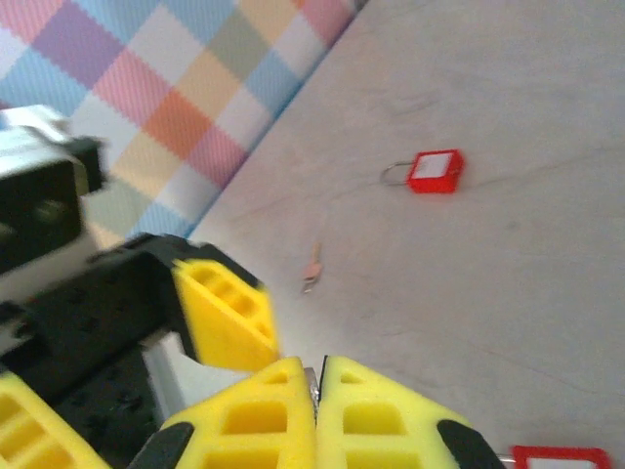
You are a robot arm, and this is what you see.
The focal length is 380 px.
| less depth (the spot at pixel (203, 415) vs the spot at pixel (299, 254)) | spot at pixel (203, 415) |
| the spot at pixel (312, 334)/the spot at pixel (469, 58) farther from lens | spot at pixel (469, 58) |
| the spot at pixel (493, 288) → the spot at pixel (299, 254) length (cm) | 23 |
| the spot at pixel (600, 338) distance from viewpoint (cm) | 23 |
